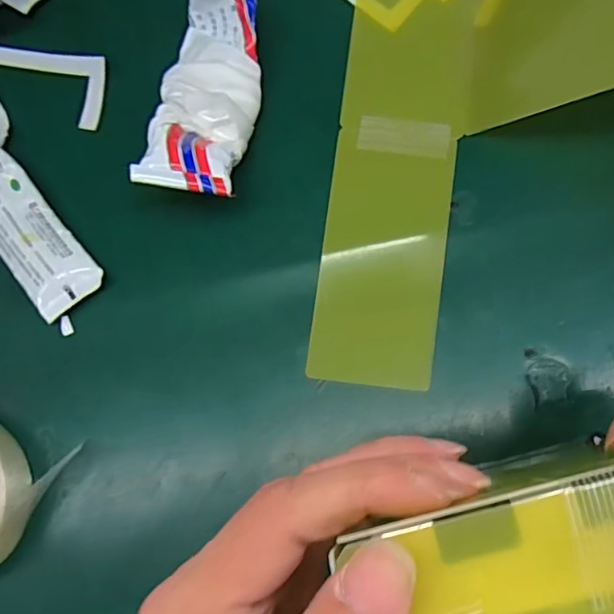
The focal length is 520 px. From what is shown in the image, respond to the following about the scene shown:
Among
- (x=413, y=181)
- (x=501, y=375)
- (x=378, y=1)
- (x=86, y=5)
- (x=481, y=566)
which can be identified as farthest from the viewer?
(x=86, y=5)

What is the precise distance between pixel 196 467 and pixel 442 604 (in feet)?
0.622

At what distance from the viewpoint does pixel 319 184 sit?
0.306 meters

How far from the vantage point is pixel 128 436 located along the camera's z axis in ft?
0.922

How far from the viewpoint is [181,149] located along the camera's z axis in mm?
287

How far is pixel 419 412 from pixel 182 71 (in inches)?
8.68

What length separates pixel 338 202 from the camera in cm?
30.1

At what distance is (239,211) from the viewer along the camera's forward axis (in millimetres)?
313

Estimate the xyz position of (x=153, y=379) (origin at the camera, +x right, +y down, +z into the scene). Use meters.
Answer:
(-0.080, 0.042, 0.291)

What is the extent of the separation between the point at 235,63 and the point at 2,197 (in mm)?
146

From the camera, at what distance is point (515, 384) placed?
257 mm

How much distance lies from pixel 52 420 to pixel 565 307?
0.280 meters

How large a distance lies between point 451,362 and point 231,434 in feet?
0.402

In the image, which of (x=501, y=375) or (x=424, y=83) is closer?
(x=501, y=375)

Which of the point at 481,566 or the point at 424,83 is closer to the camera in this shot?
the point at 481,566

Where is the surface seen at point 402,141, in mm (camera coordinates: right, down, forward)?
(57, -89, 306)

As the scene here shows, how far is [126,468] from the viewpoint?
10.83 inches

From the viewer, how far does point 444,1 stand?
12.86 inches

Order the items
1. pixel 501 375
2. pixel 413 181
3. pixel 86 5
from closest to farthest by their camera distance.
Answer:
pixel 501 375, pixel 413 181, pixel 86 5

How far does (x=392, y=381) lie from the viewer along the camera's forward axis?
0.266 m

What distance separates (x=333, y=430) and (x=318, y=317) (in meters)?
0.062

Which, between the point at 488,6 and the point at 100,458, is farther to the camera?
the point at 488,6

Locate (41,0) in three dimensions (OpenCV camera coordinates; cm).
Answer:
(-14.7, -17.0, 36.4)
